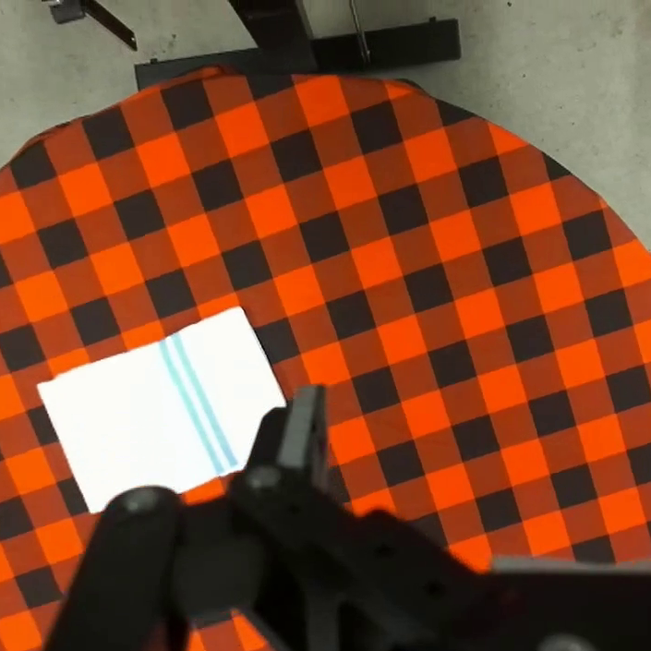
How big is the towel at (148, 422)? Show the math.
Real size ≈ 23.0 cm
Opposite edges: (65, 454), (272, 375)
Apparent size = √((272 − 65)² + (454 − 375)²) = 222 px
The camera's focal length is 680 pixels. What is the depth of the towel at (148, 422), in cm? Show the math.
Depth = focal length × real size ÷ apparent size = 680 × 23.0 ÷ 222 = 70.5 cm
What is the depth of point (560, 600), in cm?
8.7
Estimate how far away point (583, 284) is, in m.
0.668
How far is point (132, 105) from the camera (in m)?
0.643
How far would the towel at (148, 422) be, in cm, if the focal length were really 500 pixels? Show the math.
Depth = focal length × real size ÷ apparent size = 500 × 23.0 ÷ 222 = 51.8 cm
